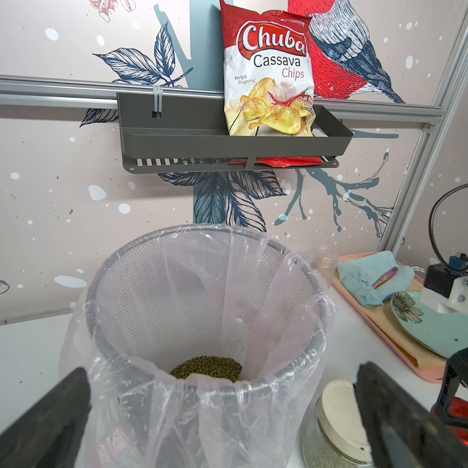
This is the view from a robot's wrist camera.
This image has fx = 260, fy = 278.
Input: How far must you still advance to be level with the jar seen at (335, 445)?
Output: 4.1 inches ahead.
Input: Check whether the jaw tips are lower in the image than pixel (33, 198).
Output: Yes.
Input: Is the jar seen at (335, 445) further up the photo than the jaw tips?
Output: No.
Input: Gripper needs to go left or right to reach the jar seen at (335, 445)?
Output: My answer: right.
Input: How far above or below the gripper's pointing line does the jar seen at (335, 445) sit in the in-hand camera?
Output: The jar seen at (335, 445) is 10.2 inches down.
